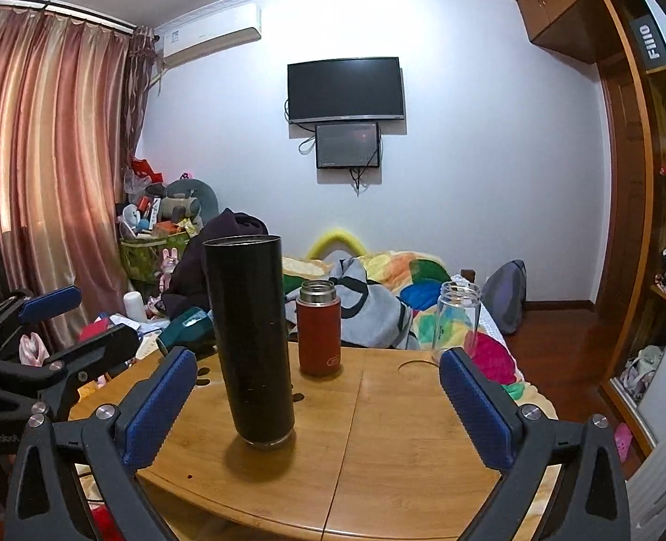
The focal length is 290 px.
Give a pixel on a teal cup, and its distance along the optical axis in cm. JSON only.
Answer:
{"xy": [187, 328], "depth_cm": 40.4}

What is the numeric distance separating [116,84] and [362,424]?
8.373 ft

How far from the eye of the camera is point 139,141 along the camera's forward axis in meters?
1.895

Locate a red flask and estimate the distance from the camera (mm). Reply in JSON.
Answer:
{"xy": [320, 328], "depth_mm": 372}

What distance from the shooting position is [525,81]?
135.1 centimetres

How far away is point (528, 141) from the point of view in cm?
148.9

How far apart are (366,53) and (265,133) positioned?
0.891 metres

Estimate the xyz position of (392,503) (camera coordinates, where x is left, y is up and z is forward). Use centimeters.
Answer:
(-5.5, -19.9, 18.3)

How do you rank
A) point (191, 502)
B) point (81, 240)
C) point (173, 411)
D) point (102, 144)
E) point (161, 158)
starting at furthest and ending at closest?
1. point (161, 158)
2. point (102, 144)
3. point (81, 240)
4. point (191, 502)
5. point (173, 411)

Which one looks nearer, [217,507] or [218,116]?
[217,507]

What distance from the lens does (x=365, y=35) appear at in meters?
1.453

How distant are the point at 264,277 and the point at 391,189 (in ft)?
5.573

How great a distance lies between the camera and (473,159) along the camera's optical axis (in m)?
1.610

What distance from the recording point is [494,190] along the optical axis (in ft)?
5.384

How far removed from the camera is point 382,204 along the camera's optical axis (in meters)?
1.807

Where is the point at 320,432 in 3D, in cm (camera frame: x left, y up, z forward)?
(1.1, -17.5, 27.8)

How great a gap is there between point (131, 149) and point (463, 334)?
2490 mm

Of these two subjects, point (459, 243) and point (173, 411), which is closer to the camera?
point (173, 411)

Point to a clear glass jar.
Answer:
[458,317]

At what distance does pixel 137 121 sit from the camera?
5.623 ft
